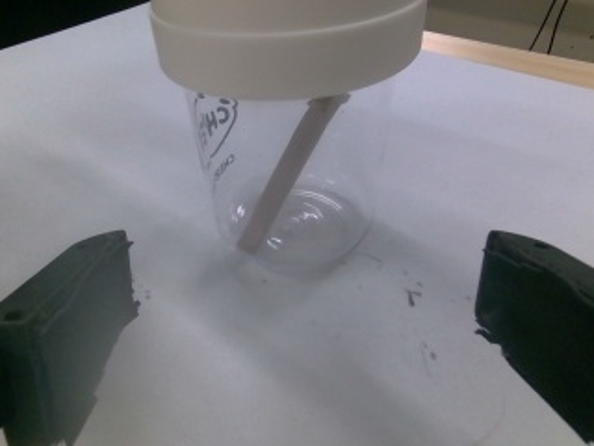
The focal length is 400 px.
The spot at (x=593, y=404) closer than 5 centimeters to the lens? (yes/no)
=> no
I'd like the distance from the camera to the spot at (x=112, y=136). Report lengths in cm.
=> About 25.7 centimeters from the camera.
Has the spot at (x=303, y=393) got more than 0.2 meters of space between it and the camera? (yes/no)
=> no
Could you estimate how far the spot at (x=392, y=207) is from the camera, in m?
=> Roughly 0.199 meters from the viewpoint.
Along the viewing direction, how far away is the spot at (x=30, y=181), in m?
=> 0.224 meters.
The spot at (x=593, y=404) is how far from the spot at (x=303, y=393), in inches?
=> About 3.3 inches, straight-line.
